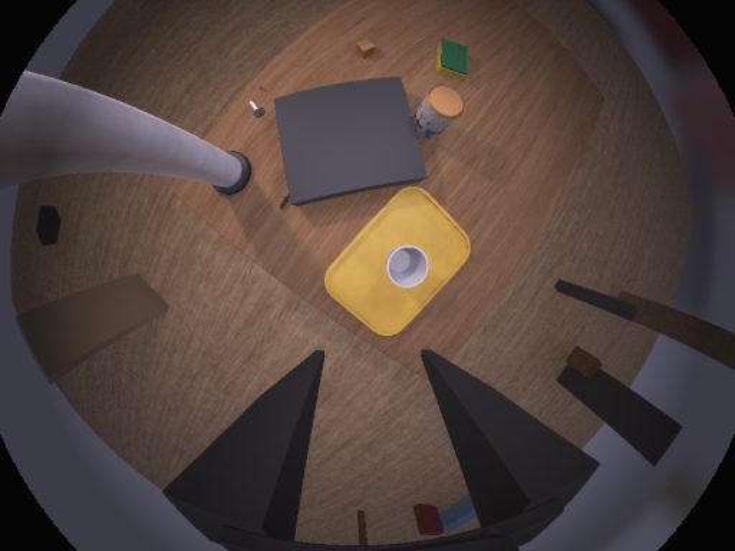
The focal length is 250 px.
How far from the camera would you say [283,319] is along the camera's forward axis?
1303mm

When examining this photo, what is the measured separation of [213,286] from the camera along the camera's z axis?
123.6 centimetres

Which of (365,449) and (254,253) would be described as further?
(365,449)

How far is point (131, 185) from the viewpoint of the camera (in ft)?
3.451

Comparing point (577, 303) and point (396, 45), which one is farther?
point (577, 303)

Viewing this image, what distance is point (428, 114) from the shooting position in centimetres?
34.2

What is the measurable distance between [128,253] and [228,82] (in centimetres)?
129.0

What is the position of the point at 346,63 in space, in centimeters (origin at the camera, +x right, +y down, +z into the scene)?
(-4.5, -45.3, 39.6)

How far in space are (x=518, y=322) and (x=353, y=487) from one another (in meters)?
1.954

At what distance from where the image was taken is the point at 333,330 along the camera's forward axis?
1336 millimetres

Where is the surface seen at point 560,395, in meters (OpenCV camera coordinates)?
(1.813, 1.125, 1.649)

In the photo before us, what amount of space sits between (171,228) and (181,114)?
0.737m

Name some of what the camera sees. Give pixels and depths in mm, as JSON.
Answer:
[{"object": "sponge", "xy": [451, 60], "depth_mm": 373}, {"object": "cup", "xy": [406, 266], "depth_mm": 484}, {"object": "box", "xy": [348, 139], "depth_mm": 387}, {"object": "block", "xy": [365, 49], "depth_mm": 366}, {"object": "tray", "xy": [369, 251], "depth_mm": 478}, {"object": "can", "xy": [437, 112], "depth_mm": 324}]

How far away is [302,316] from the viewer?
1307 millimetres

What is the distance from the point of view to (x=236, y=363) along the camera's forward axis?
1337mm

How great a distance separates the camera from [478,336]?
1.417 m

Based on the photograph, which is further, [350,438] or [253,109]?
[350,438]

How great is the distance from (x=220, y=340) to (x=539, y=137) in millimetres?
1745
